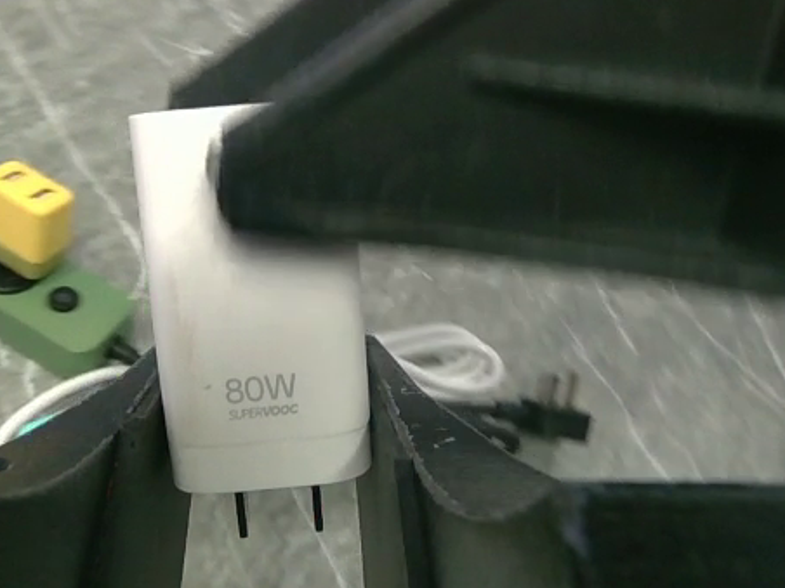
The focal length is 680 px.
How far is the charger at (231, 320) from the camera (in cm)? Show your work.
True span ≈ 3.0 cm
Opposite edges: (154, 329), (357, 306)
Span in the image = √((357 − 154)² + (329 − 306)²) = 204 px
Depth = focal length × true span / span in the image = 680 × 3.0 / 204 = 10.0 cm
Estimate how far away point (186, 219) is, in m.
0.094
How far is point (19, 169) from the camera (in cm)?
33.4
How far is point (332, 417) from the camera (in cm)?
9.8
